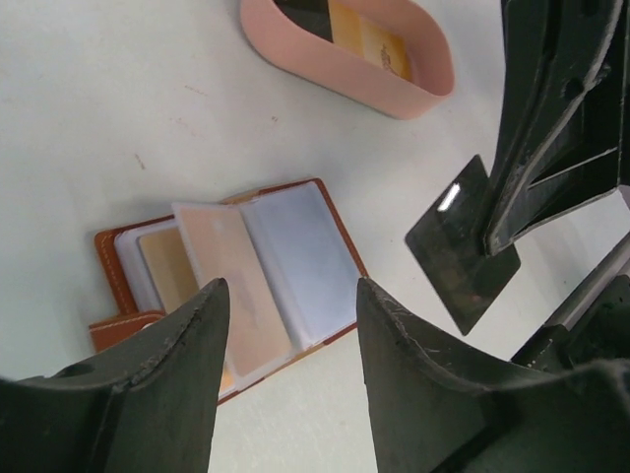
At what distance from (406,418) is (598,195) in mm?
198

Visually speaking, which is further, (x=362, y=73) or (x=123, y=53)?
(x=362, y=73)

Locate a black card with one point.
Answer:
[463, 246]

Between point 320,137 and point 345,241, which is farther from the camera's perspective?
point 320,137

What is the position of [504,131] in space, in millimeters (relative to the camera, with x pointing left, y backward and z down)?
(-93, -212, -52)

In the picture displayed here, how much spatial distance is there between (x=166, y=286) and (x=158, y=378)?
0.463 feet

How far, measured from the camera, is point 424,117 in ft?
1.333

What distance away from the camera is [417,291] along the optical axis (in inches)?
12.77

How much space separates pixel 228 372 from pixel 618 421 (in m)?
0.179

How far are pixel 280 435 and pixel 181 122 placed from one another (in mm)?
192

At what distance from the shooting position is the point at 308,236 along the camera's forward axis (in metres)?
0.270

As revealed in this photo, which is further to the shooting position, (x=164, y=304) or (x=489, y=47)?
(x=489, y=47)

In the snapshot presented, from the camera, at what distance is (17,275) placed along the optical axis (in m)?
0.185

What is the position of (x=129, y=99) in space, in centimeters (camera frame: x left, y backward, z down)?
(10.9, -24.3, -8.1)

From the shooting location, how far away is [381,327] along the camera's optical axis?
10.4cm

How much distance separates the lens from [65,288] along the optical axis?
0.194 metres

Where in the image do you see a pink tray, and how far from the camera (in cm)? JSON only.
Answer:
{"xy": [340, 69], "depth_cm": 31.2}

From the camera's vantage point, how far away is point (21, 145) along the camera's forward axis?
20.3 cm

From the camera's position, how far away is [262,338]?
0.221m
